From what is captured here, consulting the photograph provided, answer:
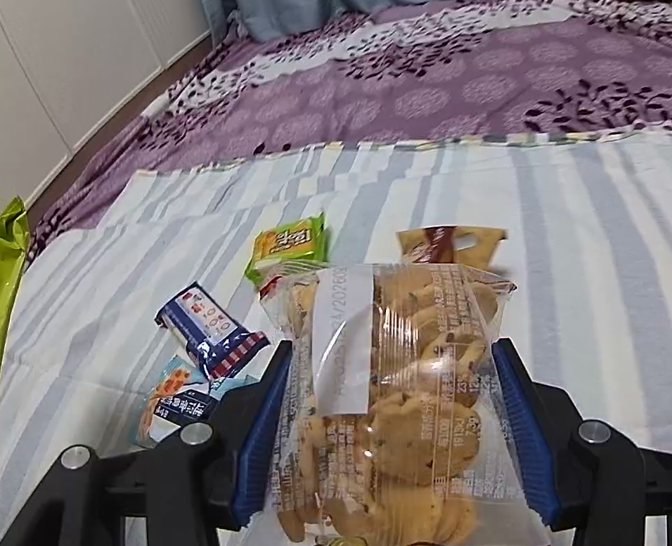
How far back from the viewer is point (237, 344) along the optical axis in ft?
1.03

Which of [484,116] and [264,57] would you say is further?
[264,57]

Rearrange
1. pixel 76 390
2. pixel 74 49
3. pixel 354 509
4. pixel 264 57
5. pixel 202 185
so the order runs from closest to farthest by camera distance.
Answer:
pixel 354 509 < pixel 76 390 < pixel 202 185 < pixel 74 49 < pixel 264 57

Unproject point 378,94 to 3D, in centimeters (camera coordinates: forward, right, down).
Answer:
(74.2, 7.2, -32.5)

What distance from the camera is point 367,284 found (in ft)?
0.36

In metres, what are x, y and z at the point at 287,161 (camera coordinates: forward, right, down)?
(0.662, -0.079, -0.172)

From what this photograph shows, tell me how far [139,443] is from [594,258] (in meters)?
0.36

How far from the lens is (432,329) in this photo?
0.330ft

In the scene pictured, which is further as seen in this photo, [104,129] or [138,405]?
[104,129]

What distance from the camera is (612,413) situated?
0.623 ft

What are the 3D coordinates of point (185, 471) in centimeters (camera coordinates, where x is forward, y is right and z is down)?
(6.8, -2.7, 3.5)

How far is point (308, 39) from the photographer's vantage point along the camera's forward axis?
1.16 m

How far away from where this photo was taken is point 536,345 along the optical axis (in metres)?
0.24

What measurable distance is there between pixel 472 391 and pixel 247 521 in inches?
2.23

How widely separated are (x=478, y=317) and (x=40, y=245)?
0.95 meters

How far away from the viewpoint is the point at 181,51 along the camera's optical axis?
3.959 ft

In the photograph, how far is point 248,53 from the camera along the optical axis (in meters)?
1.25

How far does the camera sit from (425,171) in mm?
517

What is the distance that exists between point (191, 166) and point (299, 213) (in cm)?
44.0

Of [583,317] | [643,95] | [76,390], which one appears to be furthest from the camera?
[643,95]

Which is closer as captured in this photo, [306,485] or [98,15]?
[306,485]

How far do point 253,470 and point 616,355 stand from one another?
0.740 ft

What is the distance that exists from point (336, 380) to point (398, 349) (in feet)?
0.05
